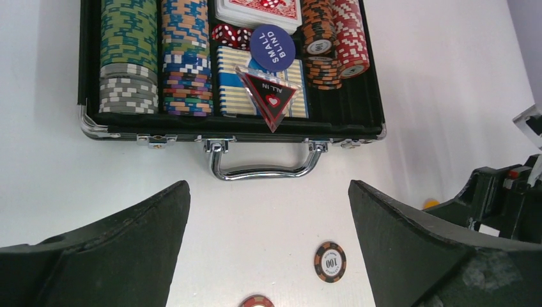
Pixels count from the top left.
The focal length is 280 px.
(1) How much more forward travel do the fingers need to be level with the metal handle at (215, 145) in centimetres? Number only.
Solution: 6.9
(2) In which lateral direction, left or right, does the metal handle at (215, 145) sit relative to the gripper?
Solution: left
